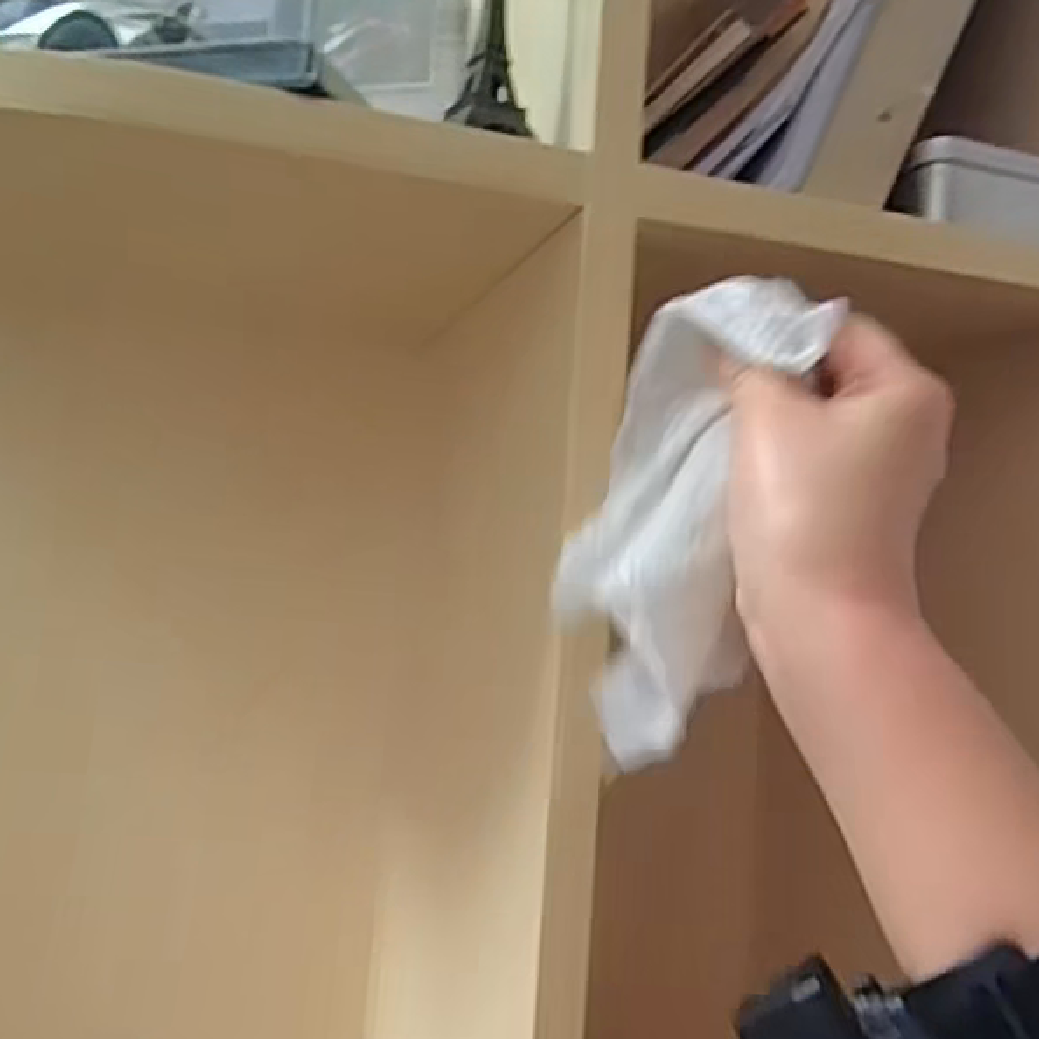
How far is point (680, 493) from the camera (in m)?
0.30
